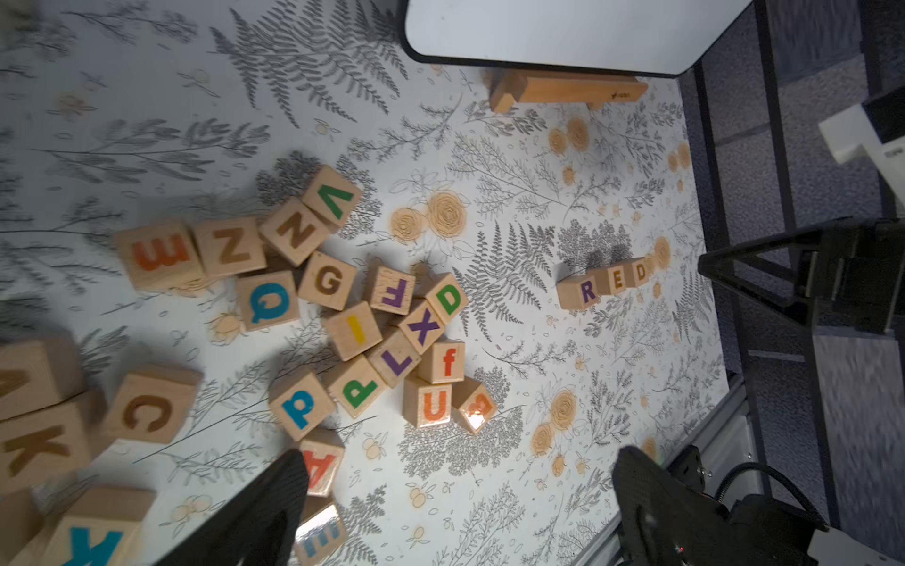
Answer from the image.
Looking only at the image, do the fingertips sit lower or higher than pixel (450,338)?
lower
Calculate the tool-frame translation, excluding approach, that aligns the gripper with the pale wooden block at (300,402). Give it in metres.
0.098 metres left, 0.065 metres down
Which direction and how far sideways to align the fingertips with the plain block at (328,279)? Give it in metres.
0.085 metres left
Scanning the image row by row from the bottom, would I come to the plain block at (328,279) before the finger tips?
no
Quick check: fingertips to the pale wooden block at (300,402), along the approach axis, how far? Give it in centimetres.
8.3 centimetres
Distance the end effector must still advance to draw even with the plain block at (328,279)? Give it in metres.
0.126 metres
